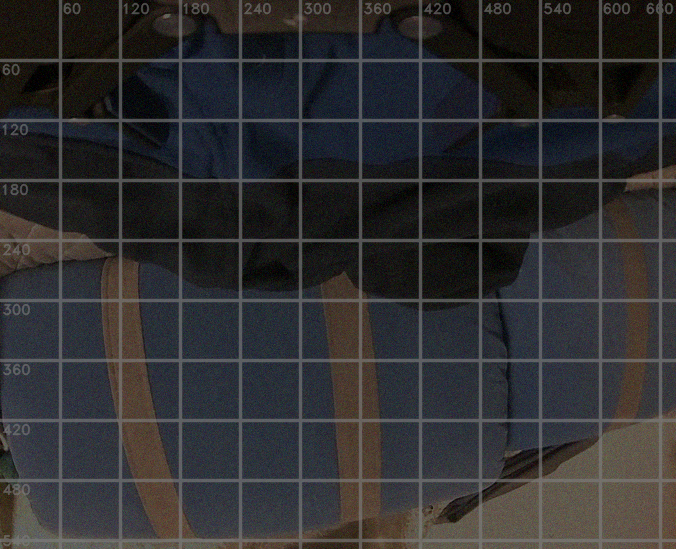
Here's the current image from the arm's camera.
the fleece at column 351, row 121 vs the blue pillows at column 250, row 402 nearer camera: The fleece
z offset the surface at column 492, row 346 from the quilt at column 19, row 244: 0.10 metres
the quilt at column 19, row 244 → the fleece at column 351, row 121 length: 0.34 metres
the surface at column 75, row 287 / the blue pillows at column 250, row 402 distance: 0.21 metres
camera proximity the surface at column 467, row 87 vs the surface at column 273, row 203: The surface at column 467, row 87
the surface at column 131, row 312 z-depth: 0.36 metres
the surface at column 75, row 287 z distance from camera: 0.36 metres
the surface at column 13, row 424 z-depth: 0.33 metres
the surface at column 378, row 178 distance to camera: 0.32 metres
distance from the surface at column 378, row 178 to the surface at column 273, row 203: 0.08 metres
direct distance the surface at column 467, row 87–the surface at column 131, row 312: 0.36 metres
